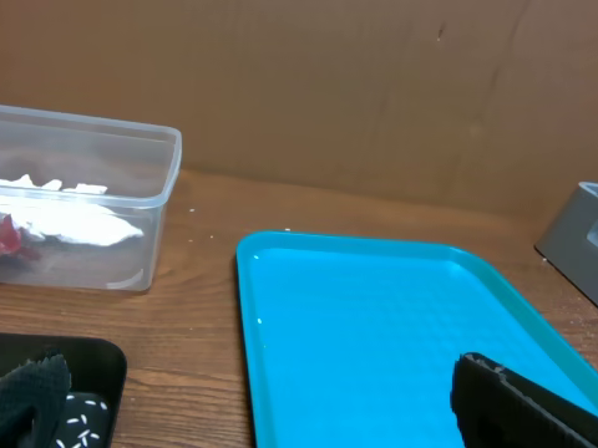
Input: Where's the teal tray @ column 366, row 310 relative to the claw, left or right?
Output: right
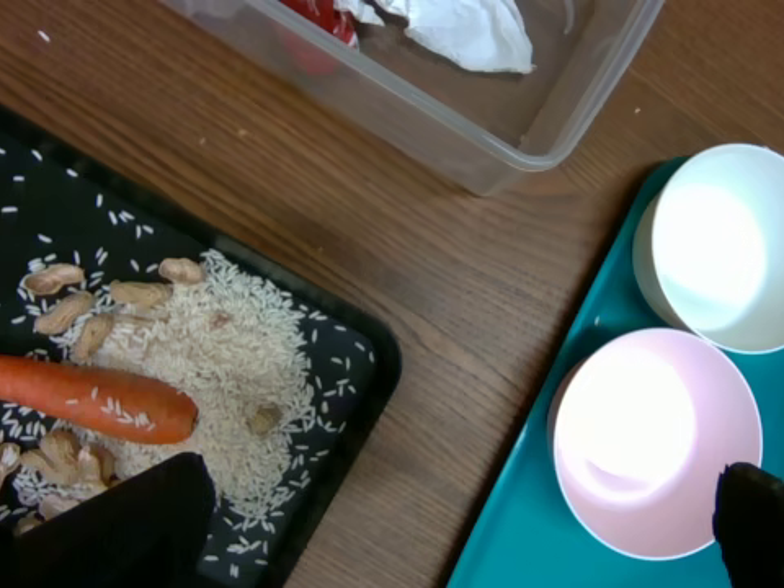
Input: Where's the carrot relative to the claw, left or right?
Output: left
